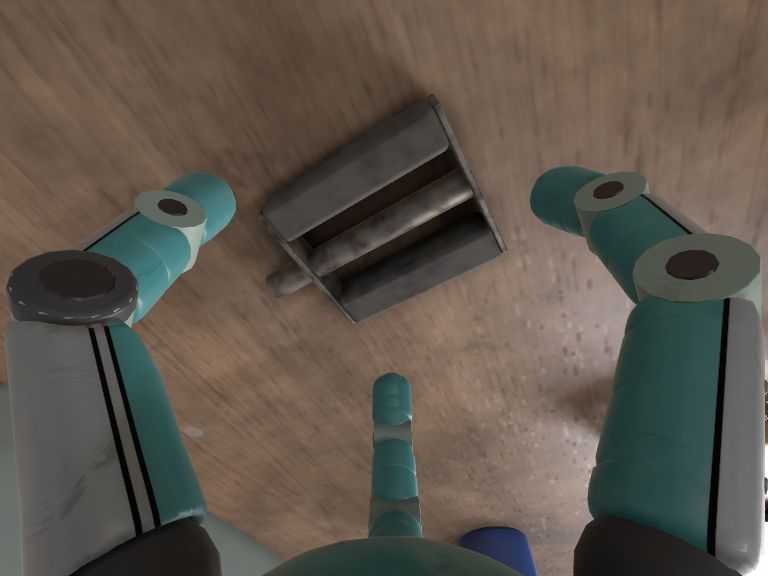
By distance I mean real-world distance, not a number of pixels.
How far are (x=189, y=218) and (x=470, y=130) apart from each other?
0.115 meters

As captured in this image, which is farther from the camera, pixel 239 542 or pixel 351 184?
pixel 239 542

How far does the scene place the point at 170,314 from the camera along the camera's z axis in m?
0.211

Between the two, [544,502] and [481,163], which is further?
[544,502]

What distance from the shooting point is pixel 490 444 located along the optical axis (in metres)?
0.296

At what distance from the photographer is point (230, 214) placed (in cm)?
11.4

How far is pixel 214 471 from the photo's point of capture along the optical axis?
0.317 m

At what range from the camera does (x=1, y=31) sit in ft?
0.430

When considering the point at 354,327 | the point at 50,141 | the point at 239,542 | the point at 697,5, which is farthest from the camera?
the point at 239,542

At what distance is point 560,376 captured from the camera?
9.70 inches

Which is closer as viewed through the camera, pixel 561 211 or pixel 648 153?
pixel 561 211

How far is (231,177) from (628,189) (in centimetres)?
15.1

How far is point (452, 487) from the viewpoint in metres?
0.338

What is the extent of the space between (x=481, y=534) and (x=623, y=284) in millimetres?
408

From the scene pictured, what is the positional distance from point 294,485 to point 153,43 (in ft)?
1.105

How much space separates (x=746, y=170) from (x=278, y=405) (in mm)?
293

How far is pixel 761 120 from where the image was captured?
151mm

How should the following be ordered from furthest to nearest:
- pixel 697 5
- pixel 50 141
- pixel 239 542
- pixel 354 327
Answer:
1. pixel 239 542
2. pixel 354 327
3. pixel 50 141
4. pixel 697 5

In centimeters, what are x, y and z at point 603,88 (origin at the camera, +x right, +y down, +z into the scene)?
(8.7, -7.9, 14.4)

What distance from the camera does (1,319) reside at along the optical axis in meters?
0.212

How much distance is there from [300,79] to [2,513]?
31.5cm

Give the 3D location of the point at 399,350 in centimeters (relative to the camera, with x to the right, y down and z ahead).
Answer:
(1.0, 4.0, 23.0)

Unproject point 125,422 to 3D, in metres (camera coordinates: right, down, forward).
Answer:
(-0.037, 0.019, 0.052)
